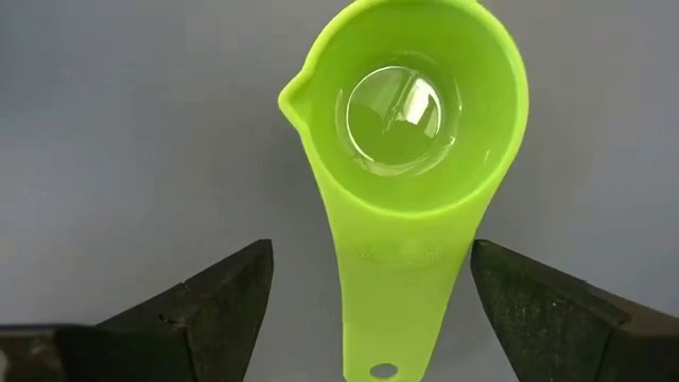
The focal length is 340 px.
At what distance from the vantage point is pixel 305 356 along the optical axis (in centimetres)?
15.1

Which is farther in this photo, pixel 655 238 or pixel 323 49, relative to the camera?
pixel 655 238

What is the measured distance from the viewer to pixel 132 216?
0.14 m

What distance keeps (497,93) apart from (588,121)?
6.6cm

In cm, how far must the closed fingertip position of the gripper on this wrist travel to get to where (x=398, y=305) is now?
1.8

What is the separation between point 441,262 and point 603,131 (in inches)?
3.81

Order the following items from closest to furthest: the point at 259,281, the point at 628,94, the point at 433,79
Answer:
the point at 259,281
the point at 433,79
the point at 628,94

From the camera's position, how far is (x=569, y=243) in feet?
0.48

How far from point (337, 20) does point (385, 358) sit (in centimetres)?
10.9

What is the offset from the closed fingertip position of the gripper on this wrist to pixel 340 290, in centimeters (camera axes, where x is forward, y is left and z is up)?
(3.7, 1.1, -2.2)

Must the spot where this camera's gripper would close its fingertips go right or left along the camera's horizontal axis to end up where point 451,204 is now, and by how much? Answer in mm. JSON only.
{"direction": "right", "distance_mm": 21}

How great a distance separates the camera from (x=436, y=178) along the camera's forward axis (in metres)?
0.11

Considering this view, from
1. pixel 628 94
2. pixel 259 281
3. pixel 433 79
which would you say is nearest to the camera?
pixel 259 281

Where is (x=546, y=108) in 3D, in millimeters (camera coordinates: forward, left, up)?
(138, -83, 35)

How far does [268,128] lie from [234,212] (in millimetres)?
37

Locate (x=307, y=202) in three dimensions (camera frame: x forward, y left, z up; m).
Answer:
(0.141, 0.014, -0.003)

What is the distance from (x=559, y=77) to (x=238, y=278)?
0.14m

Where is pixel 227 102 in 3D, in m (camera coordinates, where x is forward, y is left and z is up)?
(0.134, 0.045, 0.036)

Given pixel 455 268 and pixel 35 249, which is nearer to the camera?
pixel 455 268

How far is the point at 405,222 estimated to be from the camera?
10.1cm

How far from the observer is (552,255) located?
0.15 m

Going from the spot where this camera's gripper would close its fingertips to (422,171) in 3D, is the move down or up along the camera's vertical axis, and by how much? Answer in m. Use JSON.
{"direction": "up", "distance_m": 0.027}

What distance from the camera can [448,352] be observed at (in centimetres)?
15.3

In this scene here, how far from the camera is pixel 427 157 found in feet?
0.39

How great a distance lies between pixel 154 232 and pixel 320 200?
7.0 cm

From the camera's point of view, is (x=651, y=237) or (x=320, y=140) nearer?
(x=320, y=140)

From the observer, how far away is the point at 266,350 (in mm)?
150
